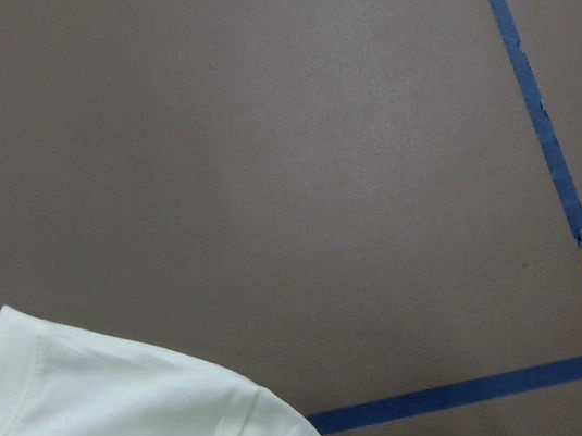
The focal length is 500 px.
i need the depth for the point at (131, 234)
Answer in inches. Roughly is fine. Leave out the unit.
11
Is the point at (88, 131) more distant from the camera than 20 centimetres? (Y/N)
Y.
